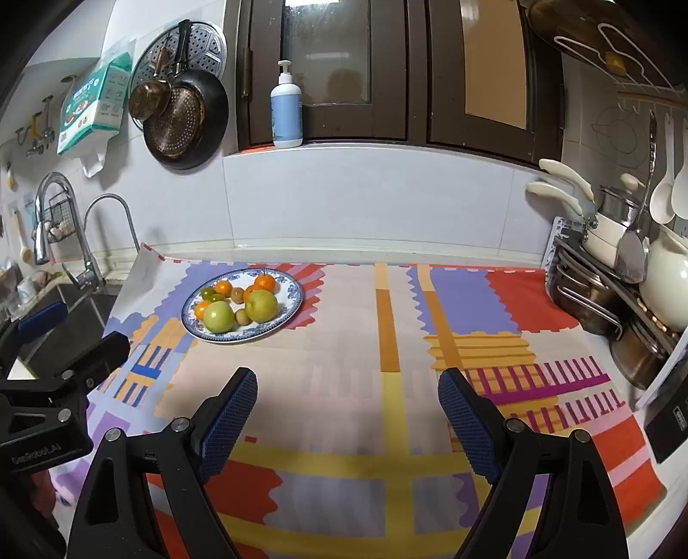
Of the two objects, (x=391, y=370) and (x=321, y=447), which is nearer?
(x=321, y=447)

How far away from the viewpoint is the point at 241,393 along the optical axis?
0.300ft

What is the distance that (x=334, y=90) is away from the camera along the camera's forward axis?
42.6 cm

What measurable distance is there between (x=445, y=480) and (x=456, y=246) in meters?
0.45

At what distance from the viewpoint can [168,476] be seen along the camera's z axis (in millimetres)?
45

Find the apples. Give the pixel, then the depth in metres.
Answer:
[218, 317], 0.352 metres

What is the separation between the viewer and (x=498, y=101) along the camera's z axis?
39.2 centimetres

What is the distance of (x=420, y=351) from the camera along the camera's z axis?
34.9 cm

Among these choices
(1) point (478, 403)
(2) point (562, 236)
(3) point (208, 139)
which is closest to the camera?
(1) point (478, 403)

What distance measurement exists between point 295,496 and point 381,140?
0.58 metres

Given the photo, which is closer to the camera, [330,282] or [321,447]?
[321,447]

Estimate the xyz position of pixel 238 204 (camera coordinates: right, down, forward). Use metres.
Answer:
(-0.230, -0.189, 0.497)

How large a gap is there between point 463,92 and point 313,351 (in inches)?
22.54

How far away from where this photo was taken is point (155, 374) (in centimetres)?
29.3

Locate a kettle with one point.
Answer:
[668,283]

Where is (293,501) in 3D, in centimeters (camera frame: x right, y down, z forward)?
(-4.9, 18.4, 18.1)

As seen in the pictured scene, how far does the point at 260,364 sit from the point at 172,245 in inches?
17.87

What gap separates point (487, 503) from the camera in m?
0.04

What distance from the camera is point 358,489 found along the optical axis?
194 mm

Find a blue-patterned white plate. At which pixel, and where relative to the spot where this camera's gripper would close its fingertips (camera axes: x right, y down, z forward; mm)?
[293,297], offset (-94, -33, 313)
